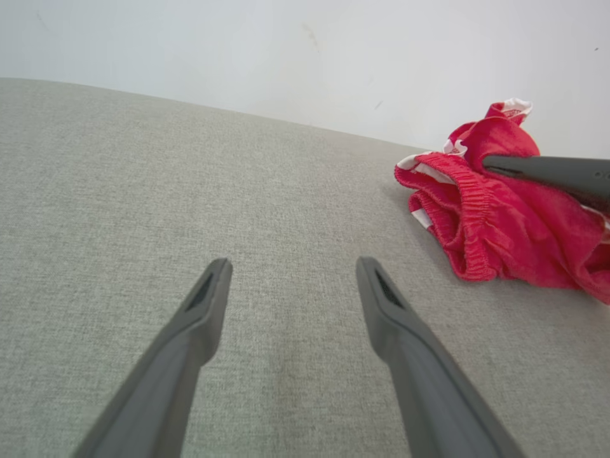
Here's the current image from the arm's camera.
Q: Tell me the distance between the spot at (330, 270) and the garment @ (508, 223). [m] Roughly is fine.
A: 0.12
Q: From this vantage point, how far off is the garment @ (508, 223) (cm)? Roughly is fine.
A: 21
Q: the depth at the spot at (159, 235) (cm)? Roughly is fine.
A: 18
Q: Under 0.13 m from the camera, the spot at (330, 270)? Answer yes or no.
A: No
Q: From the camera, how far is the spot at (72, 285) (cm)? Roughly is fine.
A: 15
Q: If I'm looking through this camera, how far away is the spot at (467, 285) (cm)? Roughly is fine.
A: 22
